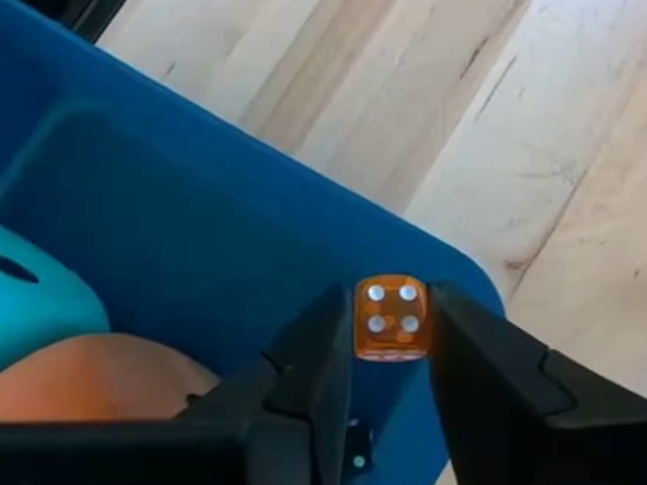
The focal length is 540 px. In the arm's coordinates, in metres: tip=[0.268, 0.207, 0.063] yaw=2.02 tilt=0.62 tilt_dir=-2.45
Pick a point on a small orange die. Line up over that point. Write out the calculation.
Small orange die: pixel (391, 318)
Going straight down, the gripper lands at: (397, 312)
Error right in the image: about -0.001 m
Error up in the image: about -0.002 m
Image right, in the arm's axes = (cos(yaw), sin(yaw)) = (cos(2.02), sin(2.02)) = (-0.434, 0.901)
Image up, in the arm's axes = (-sin(yaw), cos(yaw)) = (-0.901, -0.434)
Move = error right * image right + error up * image up = -0.001 * (-0.434, 0.901) + (-0.002) * (-0.901, -0.434) = (0.002, 0.000) m
New position = tip + move = (0.268, 0.207) + (0.002, 0.000) = (0.270, 0.207) m
Length of the move = sqrt(0.002^2 + 0.000^2) = 0.002 m
Lined up before moving (within 0.02 m)? 0.002 < 0.02, so yes
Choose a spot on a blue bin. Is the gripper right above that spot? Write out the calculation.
Blue bin: pixel (151, 207)
Going straight down, the gripper lands at: (397, 312)
Error right in the image: about -0.095 m
Error up in the image: about 0.043 m
Image right, in the arm's axes = (cos(yaw), sin(yaw)) = (cos(2.02), sin(2.02)) = (-0.434, 0.901)
Image up, in the arm's axes = (-sin(yaw), cos(yaw)) = (-0.901, -0.434)
Move = error right * image right + error up * image up = -0.095 * (-0.434, 0.901) + 0.043 * (-0.901, -0.434) = (0.002, -0.104) m
New position = tip + move = (0.268, 0.207) + (0.002, -0.104) = (0.270, 0.103) m
Length of the move = sqrt(0.002^2 + (-0.104)^2) = 0.104 m
Lined up (within 0.02 m)? 0.104 >= 0.02, so no
